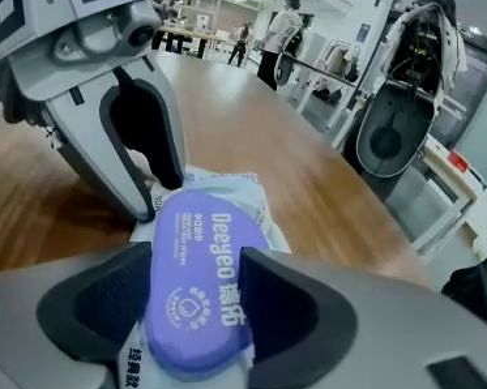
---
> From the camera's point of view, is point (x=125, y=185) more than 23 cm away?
No.
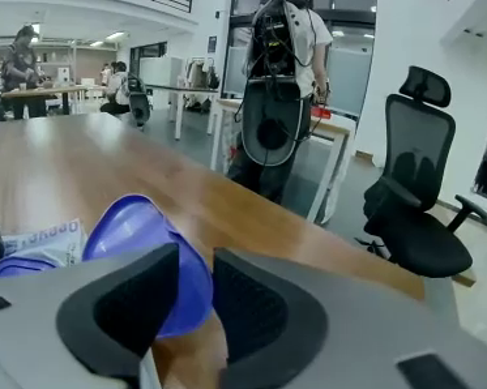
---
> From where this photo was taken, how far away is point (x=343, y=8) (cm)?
250.7 cm.
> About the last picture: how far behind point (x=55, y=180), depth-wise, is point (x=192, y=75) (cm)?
378.4 cm.
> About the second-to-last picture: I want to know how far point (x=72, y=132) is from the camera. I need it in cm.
7.5 cm.
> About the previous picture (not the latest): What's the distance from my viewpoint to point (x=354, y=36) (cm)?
336.9 cm.
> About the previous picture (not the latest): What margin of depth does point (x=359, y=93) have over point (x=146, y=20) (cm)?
380.4 cm.
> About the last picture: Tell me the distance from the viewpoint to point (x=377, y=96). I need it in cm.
282.2 cm.
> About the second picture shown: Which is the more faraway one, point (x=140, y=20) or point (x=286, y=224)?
Point (x=140, y=20).
